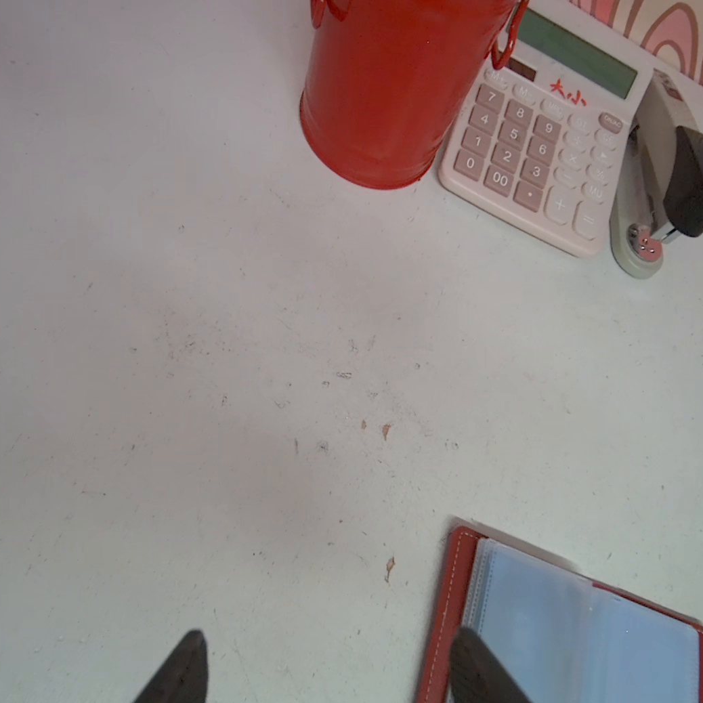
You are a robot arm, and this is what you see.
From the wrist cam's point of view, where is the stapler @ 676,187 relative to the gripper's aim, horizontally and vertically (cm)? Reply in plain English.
Pointing the fingers straight at the stapler @ 676,187 calls for a shift of 21.5 cm right and 7.1 cm up.
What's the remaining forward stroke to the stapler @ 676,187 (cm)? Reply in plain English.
To be level with the stapler @ 676,187, the gripper must still advance 24.4 cm.
